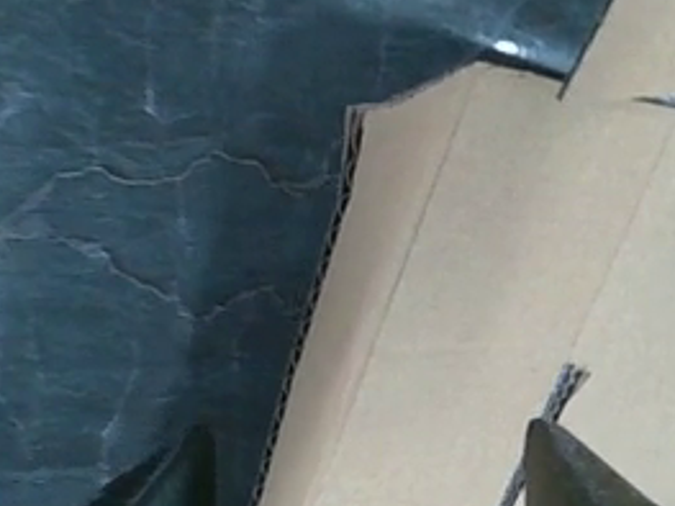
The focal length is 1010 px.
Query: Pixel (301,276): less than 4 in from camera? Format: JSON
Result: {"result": false}
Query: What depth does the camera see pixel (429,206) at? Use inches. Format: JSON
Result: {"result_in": 7.2}
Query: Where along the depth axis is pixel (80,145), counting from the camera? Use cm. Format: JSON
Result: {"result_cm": 15.7}
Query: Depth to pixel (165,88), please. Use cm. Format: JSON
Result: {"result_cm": 15.8}
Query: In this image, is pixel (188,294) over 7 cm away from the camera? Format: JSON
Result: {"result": true}
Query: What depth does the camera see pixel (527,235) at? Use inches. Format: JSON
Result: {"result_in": 7.9}
